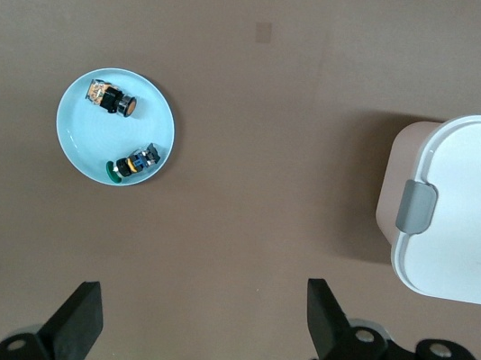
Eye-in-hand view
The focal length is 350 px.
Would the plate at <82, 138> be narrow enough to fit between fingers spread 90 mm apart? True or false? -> False.
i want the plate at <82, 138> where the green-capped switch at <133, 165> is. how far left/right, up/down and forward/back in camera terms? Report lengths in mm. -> right by 91 / down by 43 / back by 27
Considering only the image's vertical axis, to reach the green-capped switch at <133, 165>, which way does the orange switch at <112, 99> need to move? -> down
